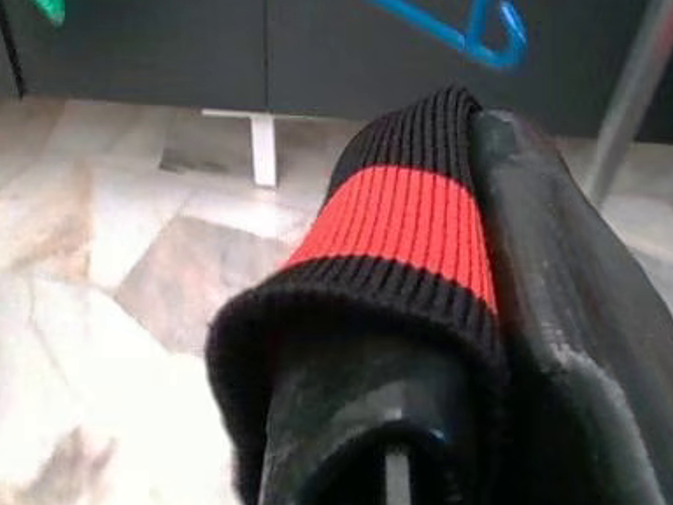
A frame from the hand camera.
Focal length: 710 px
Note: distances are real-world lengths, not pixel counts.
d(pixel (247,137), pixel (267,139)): 193 mm
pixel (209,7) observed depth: 922 mm
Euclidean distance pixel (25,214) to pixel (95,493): 520 mm
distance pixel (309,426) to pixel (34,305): 1070 mm
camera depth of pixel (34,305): 1058 mm
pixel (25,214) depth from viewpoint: 1185 mm
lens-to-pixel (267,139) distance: 1173 mm
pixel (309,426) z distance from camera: 84 mm
